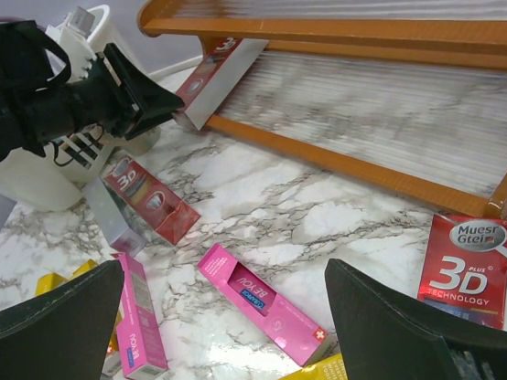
Relative to the pink carton near <285, 324>, the gripper is on the left.
Decreasing the gripper's distance from the red carton near <465, 274> requires a lateral move to the right.
